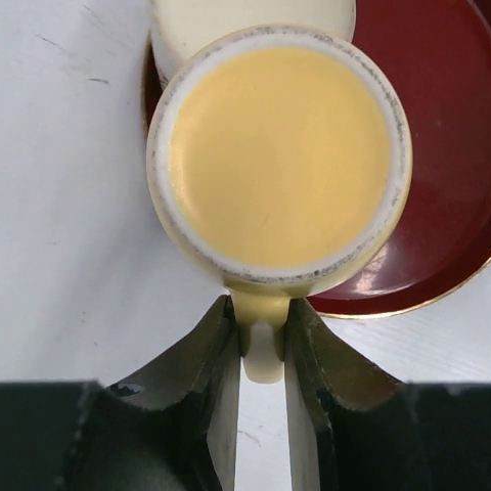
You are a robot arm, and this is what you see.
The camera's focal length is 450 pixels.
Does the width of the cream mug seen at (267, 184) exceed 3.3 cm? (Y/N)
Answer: Y
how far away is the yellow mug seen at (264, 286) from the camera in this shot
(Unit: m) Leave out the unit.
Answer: 0.096
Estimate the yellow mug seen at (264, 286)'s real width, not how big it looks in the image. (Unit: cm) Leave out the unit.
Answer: 5.4
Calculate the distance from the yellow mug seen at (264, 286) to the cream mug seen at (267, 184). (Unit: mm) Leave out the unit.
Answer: 22
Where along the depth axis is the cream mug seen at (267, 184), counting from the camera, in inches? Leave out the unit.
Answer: 3.6
